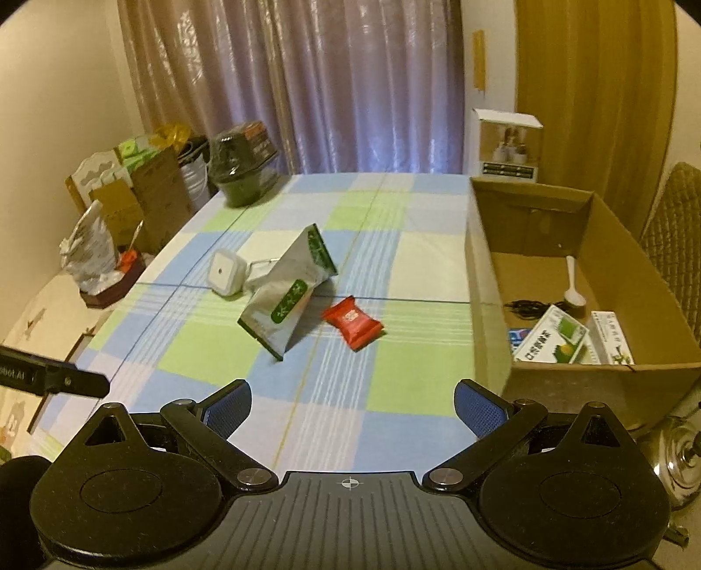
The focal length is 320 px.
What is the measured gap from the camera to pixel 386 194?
69.0 centimetres

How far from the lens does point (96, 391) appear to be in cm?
17.9

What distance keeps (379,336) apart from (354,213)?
1.063 ft

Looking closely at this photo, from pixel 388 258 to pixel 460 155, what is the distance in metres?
1.261

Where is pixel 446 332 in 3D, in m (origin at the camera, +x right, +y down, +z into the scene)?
(0.121, 0.035, 0.398)

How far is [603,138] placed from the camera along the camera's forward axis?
0.566 m

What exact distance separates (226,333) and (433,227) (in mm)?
399

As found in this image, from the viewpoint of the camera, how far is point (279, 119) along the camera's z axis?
4.703 feet

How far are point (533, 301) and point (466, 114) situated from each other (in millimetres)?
1201

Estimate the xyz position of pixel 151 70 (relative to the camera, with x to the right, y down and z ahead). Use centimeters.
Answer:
(-116.6, -138.3, 130.6)

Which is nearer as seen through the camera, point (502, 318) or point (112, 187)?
point (502, 318)

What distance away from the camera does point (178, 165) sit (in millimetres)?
1342

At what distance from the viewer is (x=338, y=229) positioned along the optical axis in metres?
0.602

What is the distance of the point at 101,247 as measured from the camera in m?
1.019

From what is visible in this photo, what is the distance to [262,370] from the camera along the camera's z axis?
0.384m

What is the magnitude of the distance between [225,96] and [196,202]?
601 mm

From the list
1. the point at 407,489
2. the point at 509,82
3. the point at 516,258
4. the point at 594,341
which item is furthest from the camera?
the point at 509,82

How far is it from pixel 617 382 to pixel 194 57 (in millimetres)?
2017

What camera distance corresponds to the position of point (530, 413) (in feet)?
0.250

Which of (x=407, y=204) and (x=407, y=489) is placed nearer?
(x=407, y=489)

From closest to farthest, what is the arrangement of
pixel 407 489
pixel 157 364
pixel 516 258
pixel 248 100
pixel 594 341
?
1. pixel 407 489
2. pixel 594 341
3. pixel 157 364
4. pixel 516 258
5. pixel 248 100

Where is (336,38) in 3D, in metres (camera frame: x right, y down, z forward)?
(-0.059, -1.243, 1.165)

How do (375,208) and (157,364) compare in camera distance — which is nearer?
(157,364)
